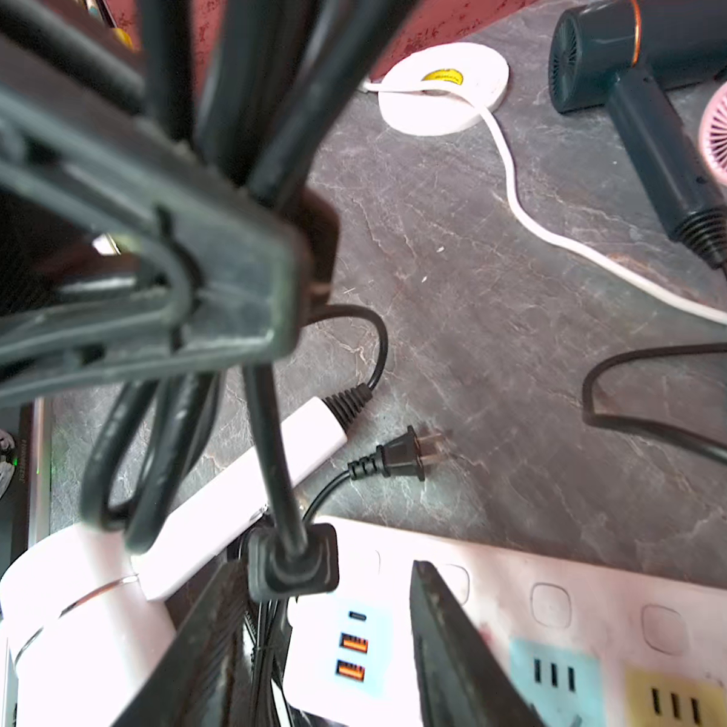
Checking alignment with the power strip at (x=615, y=647): does the arm go left or right? Tell me briefly. -> Right.
Along the approach axis only, how far from the fingertips to the power strip at (x=615, y=647)? Tell me briefly. -> Roughly 1.5 inches ahead of the tips.
To aim the TCP right at the power strip at (x=615, y=647), is that up or down in the image? Answer in a sentence. -> The gripper should go down.
